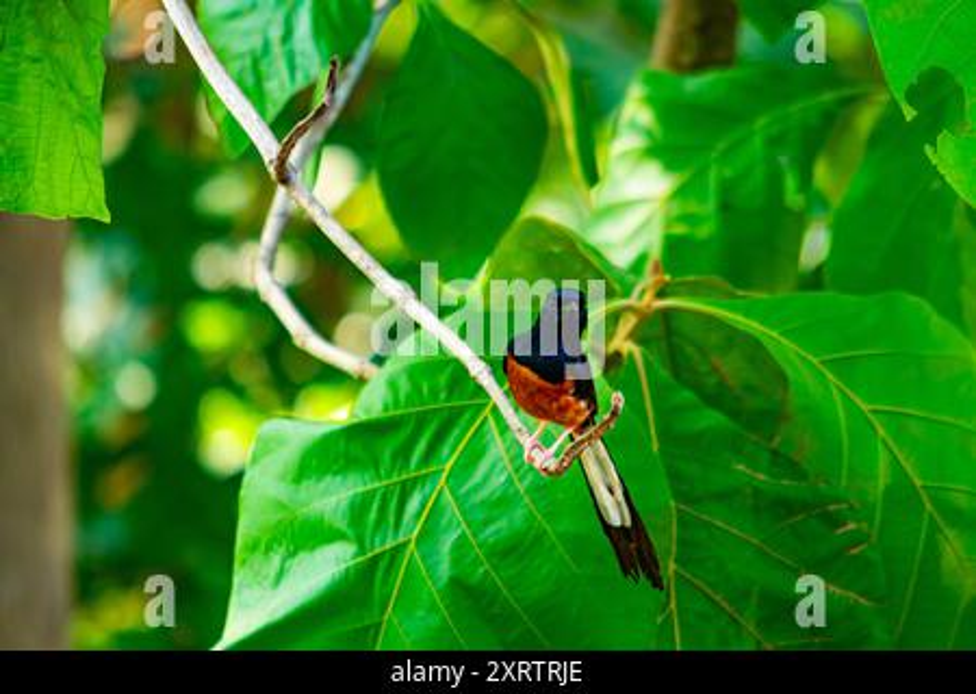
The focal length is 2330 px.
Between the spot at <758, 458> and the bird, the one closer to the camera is the bird.
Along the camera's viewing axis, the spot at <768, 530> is 1.80 metres out.
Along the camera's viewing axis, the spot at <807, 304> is 1.73 metres out.
